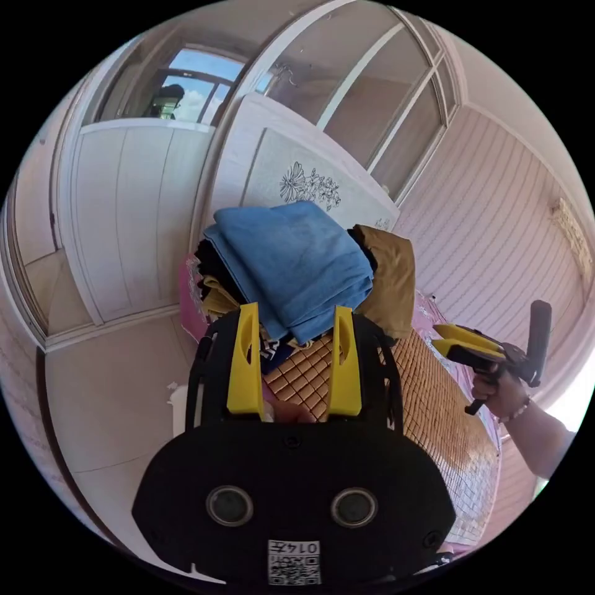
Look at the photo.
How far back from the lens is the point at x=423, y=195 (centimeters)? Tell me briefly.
The point at x=423, y=195 is at a depth of 152 centimeters.
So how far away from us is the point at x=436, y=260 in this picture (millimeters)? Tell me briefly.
The point at x=436, y=260 is at a depth of 1650 millimeters.
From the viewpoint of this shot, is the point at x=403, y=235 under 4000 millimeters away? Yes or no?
Yes.
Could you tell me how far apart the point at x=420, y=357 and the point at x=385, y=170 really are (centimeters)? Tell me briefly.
The distance from the point at x=420, y=357 to the point at x=385, y=170 is 160 centimeters.
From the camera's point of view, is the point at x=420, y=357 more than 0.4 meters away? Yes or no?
Yes.
